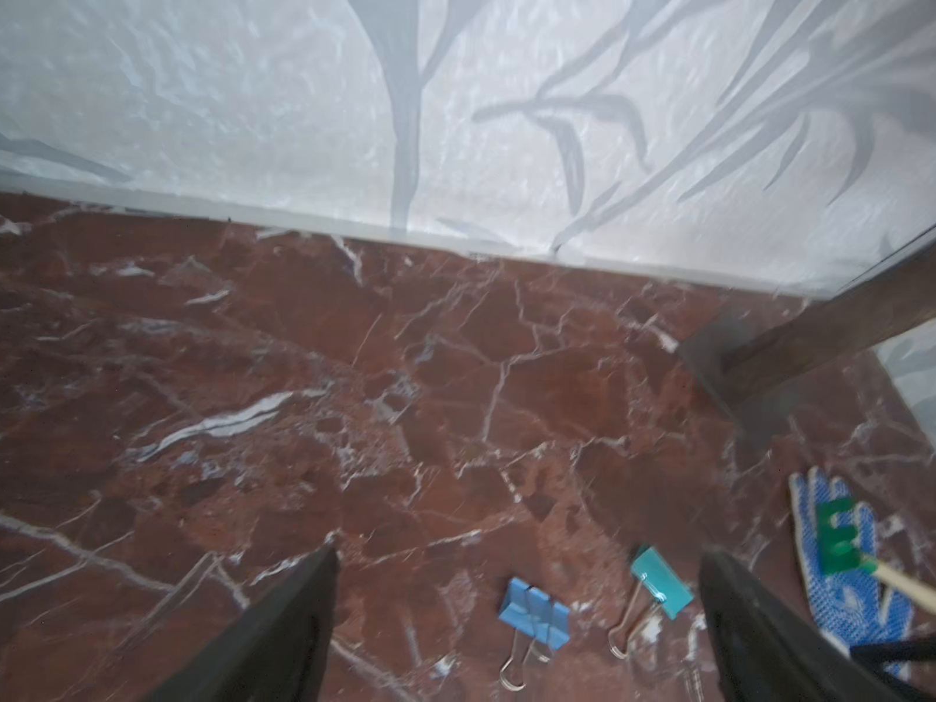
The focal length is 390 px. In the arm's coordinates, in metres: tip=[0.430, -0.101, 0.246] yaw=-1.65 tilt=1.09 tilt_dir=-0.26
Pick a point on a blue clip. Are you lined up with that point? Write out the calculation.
Blue clip: at (531, 612)
Going straight down, the gripper lands at: (407, 610)
Offset right in the picture ≈ 0.088 m
Offset up in the picture ≈ -0.001 m
Picture right, in the arm's axes = (cos(yaw), sin(yaw)) = (cos(-1.65), sin(-1.65)) = (-0.079, -0.997)
Picture up, in the arm's axes = (-sin(yaw), cos(yaw)) = (0.997, -0.079)
Move = offset right × picture right + offset up × picture up = 0.088 × (-0.079, -0.997) + (-0.001) × (0.997, -0.079) = (-0.008, -0.088) m
Target = tip + move = (0.430, -0.101) + (-0.008, -0.088) = (0.422, -0.189) m
Length of the move = √((-0.008)² + (-0.088)²) = 0.088 m
Lined up (within 0.02 m)? 0.088 ≥ 0.02, so no
